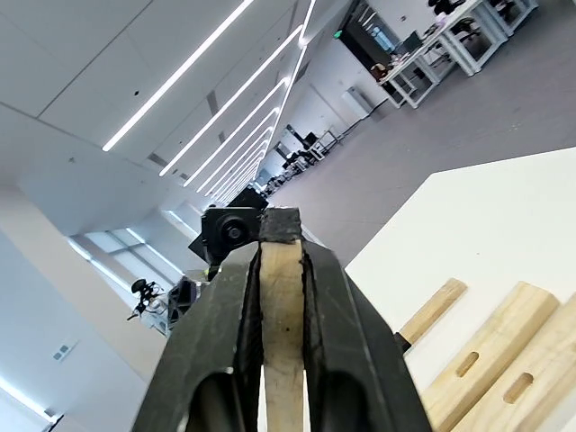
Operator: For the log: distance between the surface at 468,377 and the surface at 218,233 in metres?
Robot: 0.273
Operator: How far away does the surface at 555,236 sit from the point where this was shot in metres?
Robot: 0.318
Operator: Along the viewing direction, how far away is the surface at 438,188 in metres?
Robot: 0.610
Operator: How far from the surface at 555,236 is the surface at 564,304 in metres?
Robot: 0.115
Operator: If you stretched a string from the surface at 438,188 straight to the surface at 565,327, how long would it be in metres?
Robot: 0.433
